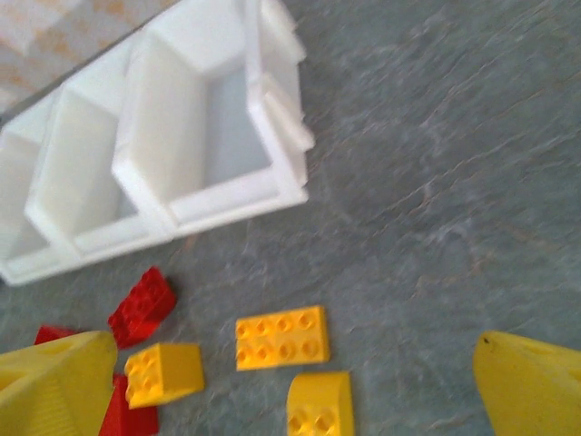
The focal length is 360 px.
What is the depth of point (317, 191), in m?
0.257
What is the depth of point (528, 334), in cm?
16.9
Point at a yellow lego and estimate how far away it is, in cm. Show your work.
Location: (164, 372)
Opposite edges: (128, 378), (201, 367)
Size in pixels = √((201 - 128)² + (378 - 367)²) = 74 px
Actual size ≈ 4.8 cm
Distance from the camera = focal length × actual size / size in pixels = 360 × 4.8 / 74 = 23.4 cm
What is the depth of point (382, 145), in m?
0.242
